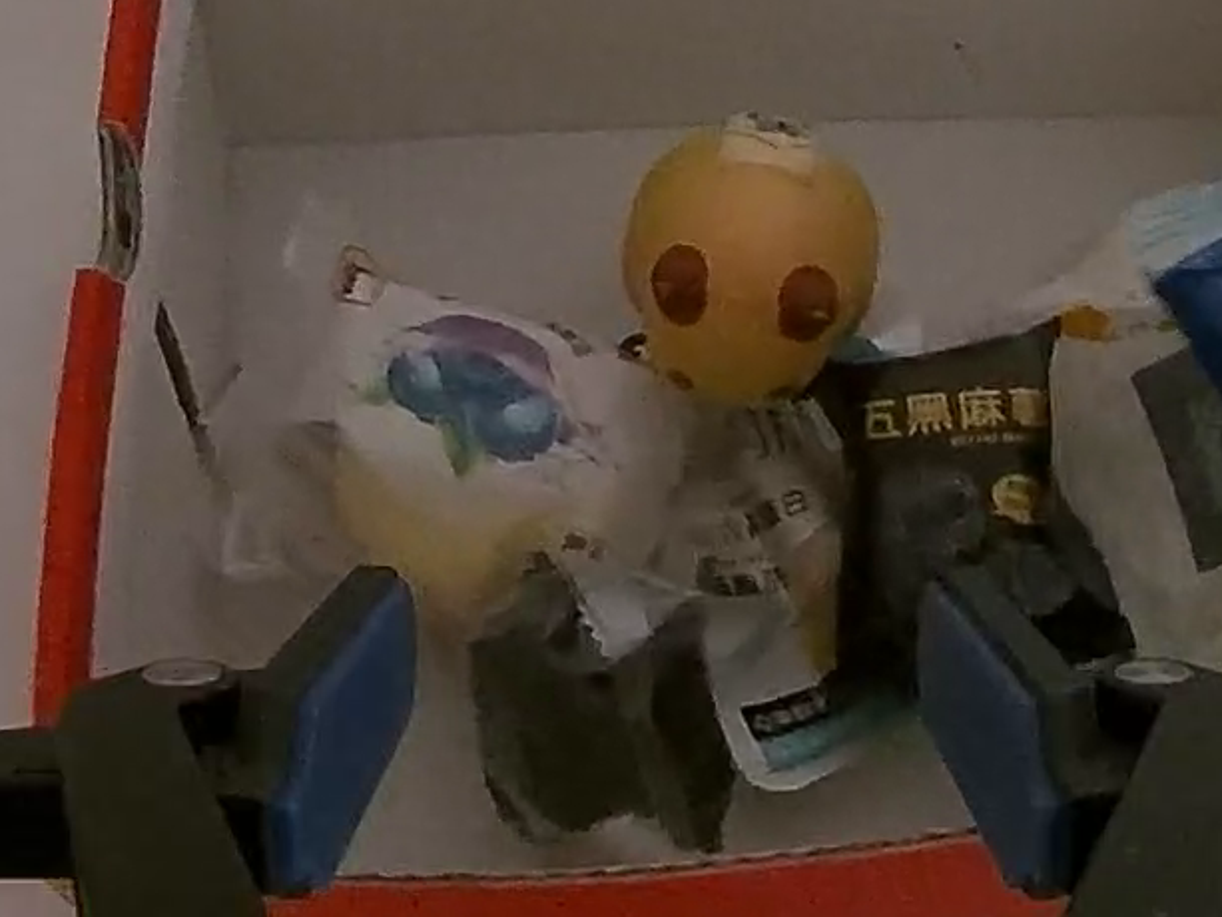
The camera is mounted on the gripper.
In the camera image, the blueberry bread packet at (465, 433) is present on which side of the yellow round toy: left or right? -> left
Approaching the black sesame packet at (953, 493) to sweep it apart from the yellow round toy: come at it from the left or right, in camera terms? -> left
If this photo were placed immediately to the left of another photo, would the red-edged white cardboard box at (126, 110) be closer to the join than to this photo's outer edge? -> no
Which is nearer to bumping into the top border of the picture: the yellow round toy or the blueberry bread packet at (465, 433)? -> the yellow round toy
